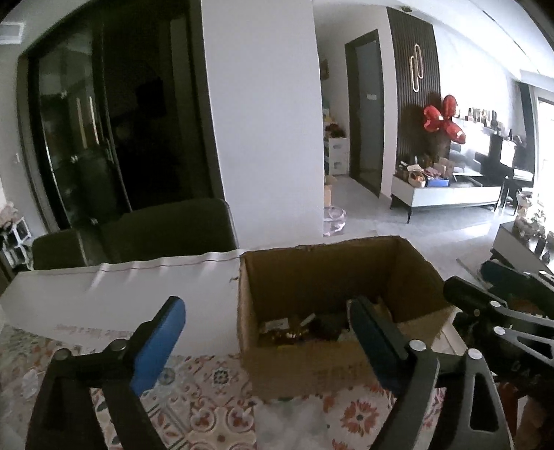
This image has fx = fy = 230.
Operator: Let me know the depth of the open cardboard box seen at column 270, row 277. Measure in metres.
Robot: 0.309
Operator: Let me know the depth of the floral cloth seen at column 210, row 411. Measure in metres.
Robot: 0.223
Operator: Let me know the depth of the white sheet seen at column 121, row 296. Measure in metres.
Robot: 0.427
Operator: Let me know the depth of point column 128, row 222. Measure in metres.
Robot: 0.577
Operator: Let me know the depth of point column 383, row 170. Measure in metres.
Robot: 2.416
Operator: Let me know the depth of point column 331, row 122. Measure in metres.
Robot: 3.443
